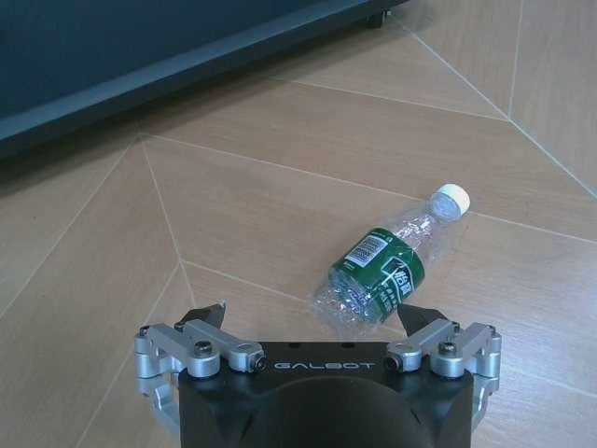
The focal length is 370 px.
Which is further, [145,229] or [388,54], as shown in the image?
[388,54]

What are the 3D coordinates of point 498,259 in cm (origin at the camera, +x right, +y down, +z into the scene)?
(18.8, 3.1, 33.6)

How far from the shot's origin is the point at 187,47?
1.307ft

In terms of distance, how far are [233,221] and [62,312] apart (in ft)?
0.60

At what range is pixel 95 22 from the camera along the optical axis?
1.303 ft

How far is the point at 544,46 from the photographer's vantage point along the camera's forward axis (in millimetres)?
479

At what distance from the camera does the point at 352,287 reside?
0.28 m

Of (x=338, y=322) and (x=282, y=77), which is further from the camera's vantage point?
(x=282, y=77)

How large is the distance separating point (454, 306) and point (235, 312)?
19.4 cm

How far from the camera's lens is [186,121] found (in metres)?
0.46

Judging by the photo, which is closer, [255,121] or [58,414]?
[58,414]

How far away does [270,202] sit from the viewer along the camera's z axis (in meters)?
0.39

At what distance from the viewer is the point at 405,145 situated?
16.30 inches

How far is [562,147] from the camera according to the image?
1.293 feet

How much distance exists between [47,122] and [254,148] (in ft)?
0.70

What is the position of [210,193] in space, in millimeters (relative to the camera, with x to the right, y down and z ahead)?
(-94, -36, 401)

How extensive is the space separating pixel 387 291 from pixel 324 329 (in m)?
0.07

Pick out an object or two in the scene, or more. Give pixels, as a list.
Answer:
- crushed clear bottle [388, 265]
